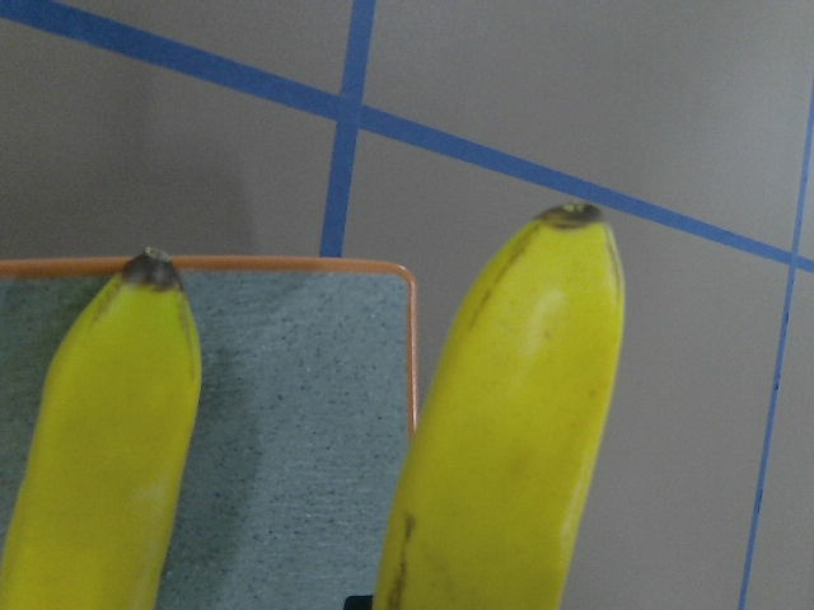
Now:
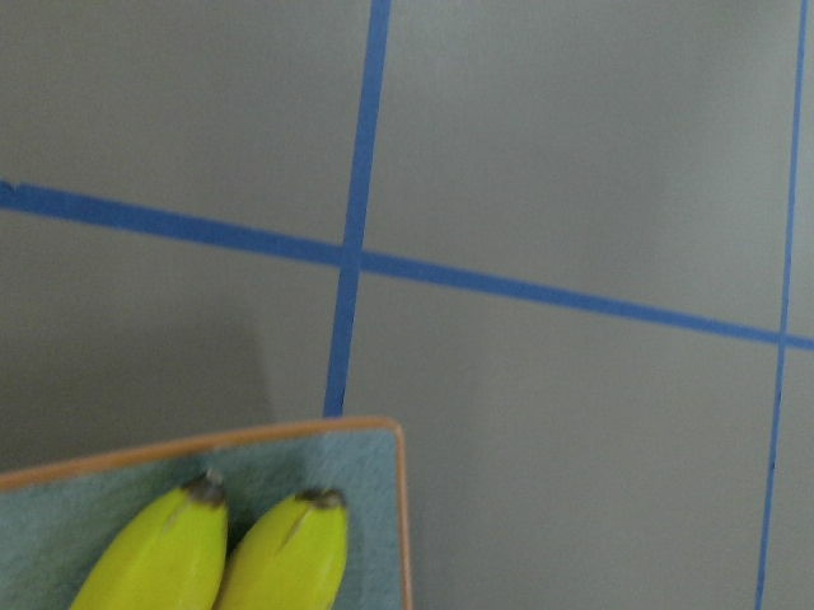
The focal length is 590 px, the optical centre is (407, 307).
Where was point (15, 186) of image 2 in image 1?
out of view
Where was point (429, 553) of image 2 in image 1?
hidden
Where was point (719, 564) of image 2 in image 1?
[744, 444]
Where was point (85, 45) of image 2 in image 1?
out of view
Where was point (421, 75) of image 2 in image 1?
out of view
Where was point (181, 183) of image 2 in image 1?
out of view
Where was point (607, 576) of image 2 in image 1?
[636, 445]
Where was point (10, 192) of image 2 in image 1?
out of view
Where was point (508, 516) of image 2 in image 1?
hidden
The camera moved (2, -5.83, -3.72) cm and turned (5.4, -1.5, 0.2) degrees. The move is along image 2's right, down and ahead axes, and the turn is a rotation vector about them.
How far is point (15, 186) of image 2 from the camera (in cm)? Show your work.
Match in image 1: out of view, so can't triangulate
Depth by eye: about 21.5 cm
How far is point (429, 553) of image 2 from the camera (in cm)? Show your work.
Match in image 1: hidden, so can't triangulate
Depth by eye: about 31.5 cm
